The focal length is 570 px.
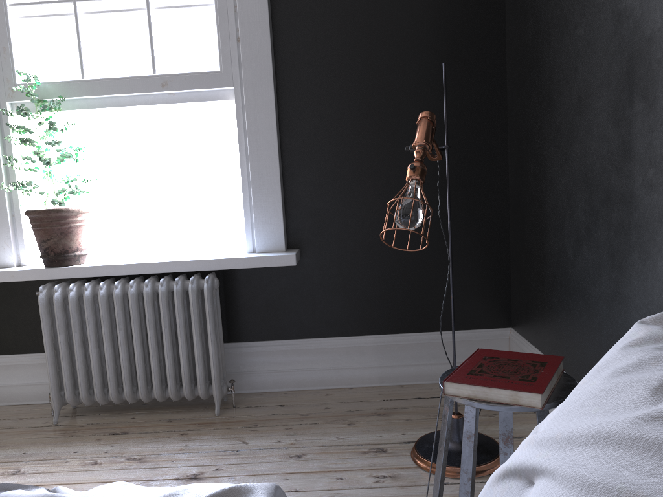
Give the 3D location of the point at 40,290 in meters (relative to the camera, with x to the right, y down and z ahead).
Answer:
(-1.67, 0.18, 3.29)

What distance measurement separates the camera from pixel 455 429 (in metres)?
2.64

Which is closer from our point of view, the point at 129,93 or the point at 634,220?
the point at 634,220

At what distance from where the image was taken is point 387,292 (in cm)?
364

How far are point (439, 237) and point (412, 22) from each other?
1.30m

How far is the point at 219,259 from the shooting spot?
333 centimetres

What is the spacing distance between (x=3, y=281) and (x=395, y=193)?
2389 millimetres

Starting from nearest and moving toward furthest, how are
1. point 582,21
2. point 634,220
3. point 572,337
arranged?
point 634,220 → point 582,21 → point 572,337

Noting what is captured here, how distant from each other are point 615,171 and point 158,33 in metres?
2.61

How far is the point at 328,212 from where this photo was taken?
3580mm

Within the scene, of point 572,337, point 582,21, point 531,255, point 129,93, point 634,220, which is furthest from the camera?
point 129,93

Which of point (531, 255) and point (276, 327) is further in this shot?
point (276, 327)

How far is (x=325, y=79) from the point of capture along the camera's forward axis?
3476mm

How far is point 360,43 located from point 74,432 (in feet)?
9.18

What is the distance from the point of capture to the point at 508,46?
339 centimetres

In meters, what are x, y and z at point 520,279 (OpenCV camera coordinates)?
(1.13, 0.12, 3.42)

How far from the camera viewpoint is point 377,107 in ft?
11.5

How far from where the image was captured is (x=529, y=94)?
3063mm

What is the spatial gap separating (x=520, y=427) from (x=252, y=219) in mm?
1911

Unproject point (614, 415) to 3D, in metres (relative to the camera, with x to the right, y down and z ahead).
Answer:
(0.41, 0.22, 0.83)

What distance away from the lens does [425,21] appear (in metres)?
3.42

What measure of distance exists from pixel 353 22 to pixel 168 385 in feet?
7.89

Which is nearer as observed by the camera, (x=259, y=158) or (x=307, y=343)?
(x=259, y=158)
